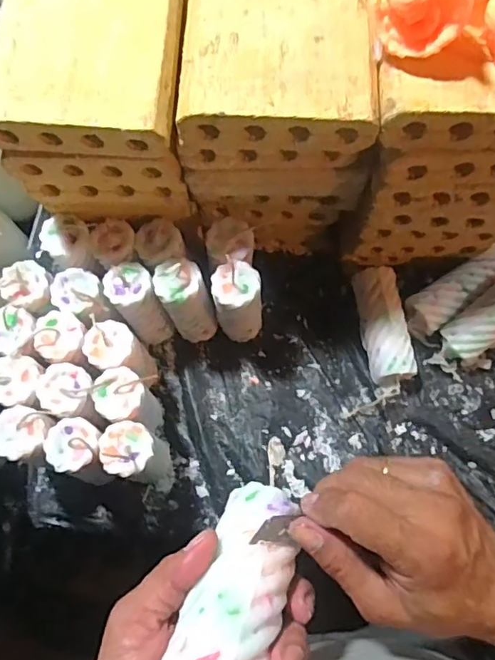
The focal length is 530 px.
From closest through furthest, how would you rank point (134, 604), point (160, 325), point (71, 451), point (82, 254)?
point (134, 604)
point (71, 451)
point (82, 254)
point (160, 325)

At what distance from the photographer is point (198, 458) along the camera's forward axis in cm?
62.7

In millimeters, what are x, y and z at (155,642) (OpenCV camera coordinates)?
(-47, 161, 272)

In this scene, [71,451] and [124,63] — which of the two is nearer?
[124,63]

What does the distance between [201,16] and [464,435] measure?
51.8 cm

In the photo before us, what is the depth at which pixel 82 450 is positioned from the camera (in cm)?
50.9

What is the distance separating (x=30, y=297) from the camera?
56.6cm

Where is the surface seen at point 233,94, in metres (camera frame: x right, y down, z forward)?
(-0.011, -0.187, 0.421)

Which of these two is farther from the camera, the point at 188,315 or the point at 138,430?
the point at 188,315

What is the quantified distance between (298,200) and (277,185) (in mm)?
57

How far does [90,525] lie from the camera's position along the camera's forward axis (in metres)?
0.61

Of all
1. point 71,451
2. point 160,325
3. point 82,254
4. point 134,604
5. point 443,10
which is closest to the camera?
point 134,604

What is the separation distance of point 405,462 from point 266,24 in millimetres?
364

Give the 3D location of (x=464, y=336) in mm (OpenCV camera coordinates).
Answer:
(251, 8, 614)

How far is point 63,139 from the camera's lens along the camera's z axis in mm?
453

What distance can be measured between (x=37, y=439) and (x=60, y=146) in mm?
275

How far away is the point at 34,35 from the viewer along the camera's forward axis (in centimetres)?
46.0

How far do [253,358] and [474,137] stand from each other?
0.35m

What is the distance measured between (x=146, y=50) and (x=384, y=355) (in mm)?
400

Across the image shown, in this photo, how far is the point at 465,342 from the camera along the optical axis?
0.62 metres

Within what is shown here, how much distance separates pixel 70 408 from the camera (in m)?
0.53

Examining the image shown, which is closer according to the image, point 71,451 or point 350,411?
point 71,451

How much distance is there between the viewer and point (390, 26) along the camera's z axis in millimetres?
409
